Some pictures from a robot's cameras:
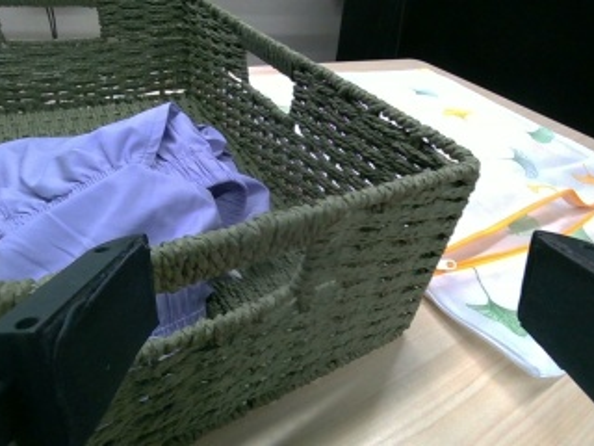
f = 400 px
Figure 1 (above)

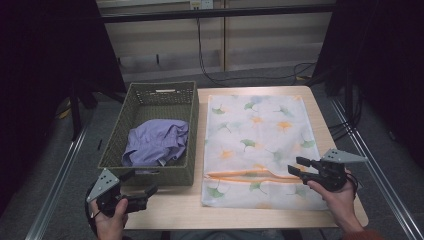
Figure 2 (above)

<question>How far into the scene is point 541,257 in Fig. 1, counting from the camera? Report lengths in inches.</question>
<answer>3.4 inches, roughly.</answer>
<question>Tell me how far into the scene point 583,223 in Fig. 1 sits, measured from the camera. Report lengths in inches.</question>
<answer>Approximately 14.6 inches.</answer>
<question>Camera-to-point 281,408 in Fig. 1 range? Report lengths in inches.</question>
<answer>8.0 inches or so.</answer>
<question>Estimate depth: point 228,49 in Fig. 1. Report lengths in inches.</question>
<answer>Close to 13.7 inches.</answer>
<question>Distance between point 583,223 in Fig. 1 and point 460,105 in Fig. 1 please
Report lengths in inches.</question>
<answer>Just about 11.3 inches.</answer>
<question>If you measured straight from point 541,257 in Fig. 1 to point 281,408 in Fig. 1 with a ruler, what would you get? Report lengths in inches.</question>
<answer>Around 6.2 inches, point to point.</answer>
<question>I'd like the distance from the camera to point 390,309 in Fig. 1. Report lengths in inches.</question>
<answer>Roughly 8.4 inches.</answer>
